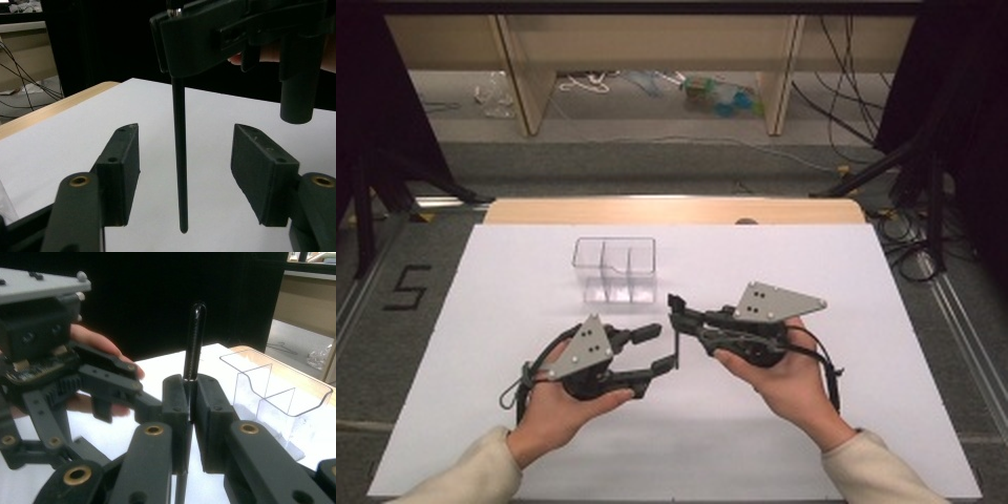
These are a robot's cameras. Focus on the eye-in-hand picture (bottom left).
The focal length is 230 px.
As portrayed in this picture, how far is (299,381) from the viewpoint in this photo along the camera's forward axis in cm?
27.5

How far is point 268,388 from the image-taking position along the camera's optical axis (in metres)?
0.307

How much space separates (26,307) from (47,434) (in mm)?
86

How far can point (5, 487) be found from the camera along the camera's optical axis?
0.261 meters

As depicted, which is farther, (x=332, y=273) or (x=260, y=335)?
(x=260, y=335)

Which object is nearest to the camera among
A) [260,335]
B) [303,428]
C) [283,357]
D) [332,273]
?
[303,428]

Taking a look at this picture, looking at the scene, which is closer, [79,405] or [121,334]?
[79,405]

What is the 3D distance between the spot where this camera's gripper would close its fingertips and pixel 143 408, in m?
0.052

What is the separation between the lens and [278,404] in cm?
28.3

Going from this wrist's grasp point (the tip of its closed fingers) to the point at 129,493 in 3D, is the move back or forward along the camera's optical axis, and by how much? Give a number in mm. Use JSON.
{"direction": "back", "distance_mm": 72}

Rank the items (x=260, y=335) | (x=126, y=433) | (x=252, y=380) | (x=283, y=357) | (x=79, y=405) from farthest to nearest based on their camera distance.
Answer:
(x=283, y=357) → (x=260, y=335) → (x=126, y=433) → (x=252, y=380) → (x=79, y=405)

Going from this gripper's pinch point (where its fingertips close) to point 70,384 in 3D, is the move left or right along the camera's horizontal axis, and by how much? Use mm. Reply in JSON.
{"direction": "left", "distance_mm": 81}

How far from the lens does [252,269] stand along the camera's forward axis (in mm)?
1051

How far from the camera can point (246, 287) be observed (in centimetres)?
108.3

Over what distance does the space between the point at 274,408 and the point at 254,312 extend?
1.062 metres

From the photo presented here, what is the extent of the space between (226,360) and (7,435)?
0.264 metres

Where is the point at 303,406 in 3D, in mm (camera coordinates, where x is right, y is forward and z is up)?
(165, 277, -35)

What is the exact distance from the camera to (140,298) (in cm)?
90.6

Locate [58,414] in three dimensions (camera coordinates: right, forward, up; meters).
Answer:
(-0.085, 0.177, -0.028)

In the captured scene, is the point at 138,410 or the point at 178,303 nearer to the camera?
the point at 138,410

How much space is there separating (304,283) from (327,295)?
17.7 centimetres

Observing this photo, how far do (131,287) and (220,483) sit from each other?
2.618ft

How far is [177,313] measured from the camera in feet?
3.299

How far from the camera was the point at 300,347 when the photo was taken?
2120 millimetres

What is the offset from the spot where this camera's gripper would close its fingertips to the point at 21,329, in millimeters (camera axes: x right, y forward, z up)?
(-100, 29, 37)

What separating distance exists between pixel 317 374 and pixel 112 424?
1.912 metres

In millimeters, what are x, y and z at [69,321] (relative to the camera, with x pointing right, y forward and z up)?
(-74, 171, 42)
